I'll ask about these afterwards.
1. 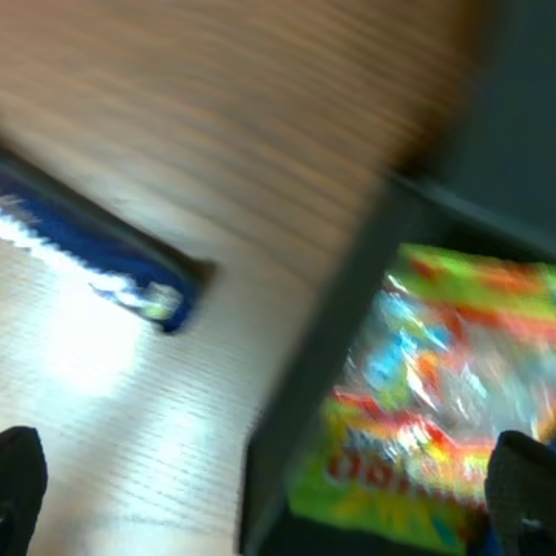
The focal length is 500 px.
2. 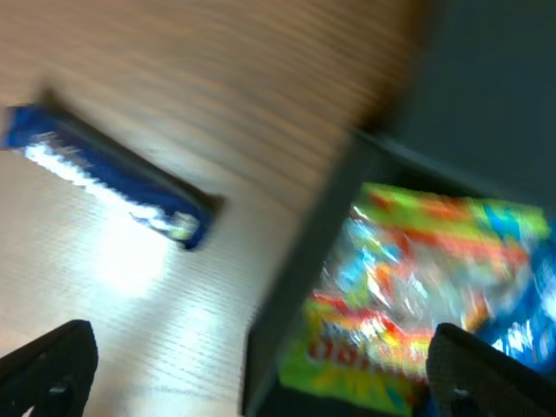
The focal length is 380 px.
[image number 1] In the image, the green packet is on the right.
